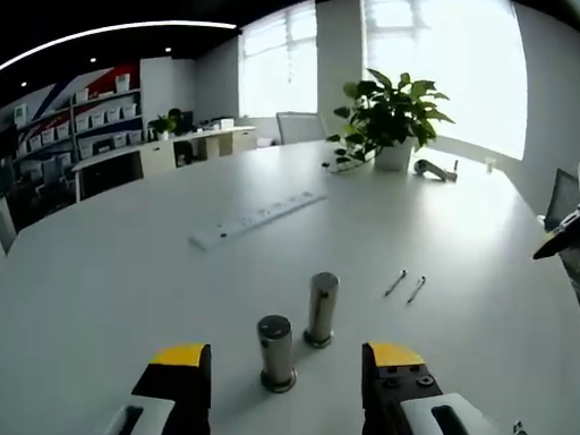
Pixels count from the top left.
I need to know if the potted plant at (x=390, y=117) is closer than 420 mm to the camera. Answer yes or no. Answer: No.
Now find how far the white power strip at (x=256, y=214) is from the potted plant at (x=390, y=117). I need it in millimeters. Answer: 557 mm or so.
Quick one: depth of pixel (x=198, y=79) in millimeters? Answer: Depth: 4460 mm.
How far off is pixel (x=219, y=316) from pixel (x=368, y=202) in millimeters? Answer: Roughly 383 mm in a straight line.
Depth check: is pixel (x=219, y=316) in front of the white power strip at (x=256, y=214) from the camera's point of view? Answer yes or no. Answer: Yes.
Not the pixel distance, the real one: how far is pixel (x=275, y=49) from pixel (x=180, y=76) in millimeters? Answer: roughly 2540 mm
